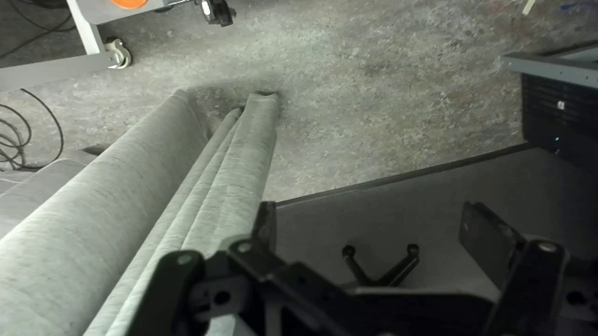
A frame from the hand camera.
(1) Estimate the distance that separates the floor at <373, 116> and point <346, 49>. Answer in a sentence.
Solution: My estimate is 32.3 centimetres.
(2) please estimate depth for the curtain at <108, 210>
Tell me briefly.
Solution: 58.6 centimetres, roughly.
(3) For this image, determine the depth of the floor at <373, 116>. Tell me briefly.
Solution: Depth: 155.3 centimetres.
